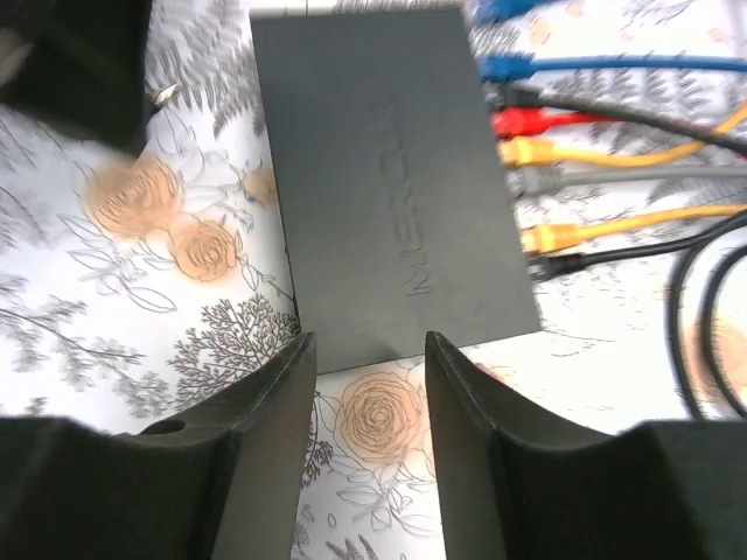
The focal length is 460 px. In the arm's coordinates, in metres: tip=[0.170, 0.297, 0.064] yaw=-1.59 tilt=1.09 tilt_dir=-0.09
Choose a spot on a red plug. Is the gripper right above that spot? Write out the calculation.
Red plug: at (515, 121)
Where the gripper would land: (360, 350)
Error right in the picture ≈ 0.074 m
Error up in the picture ≈ 0.108 m
Picture right, in the arm's axes = (cos(yaw), sin(yaw)) = (cos(-1.59), sin(-1.59)) = (-0.019, -1.000)
Picture up, in the arm's axes = (-sin(yaw), cos(yaw)) = (1.000, -0.019)
Move = error right * picture right + error up * picture up = 0.074 * (-0.019, -1.000) + 0.108 * (1.000, -0.019) = (0.107, -0.076) m
Target = tip + move = (0.170, 0.297) + (0.107, -0.076) = (0.277, 0.221) m
Distance to move = sqrt(0.107^2 + (-0.076)^2) = 0.131 m
Lined up (within 0.02 m)? 0.131 >= 0.02, so no
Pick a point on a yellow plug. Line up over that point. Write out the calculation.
Yellow plug: at (522, 151)
Where the gripper would land: (360, 350)
Error right in the picture ≈ 0.075 m
Error up in the picture ≈ 0.093 m
Picture right, in the arm's axes = (cos(yaw), sin(yaw)) = (cos(-1.59), sin(-1.59)) = (-0.019, -1.000)
Picture up, in the arm's axes = (-sin(yaw), cos(yaw)) = (1.000, -0.019)
Move = error right * picture right + error up * picture up = 0.075 * (-0.019, -1.000) + 0.093 * (1.000, -0.019) = (0.092, -0.077) m
Target = tip + move = (0.170, 0.297) + (0.092, -0.077) = (0.262, 0.220) m
Distance to move = sqrt(0.092^2 + (-0.077)^2) = 0.120 m
Lined up before the move (within 0.02 m)? 0.120 >= 0.02, so no
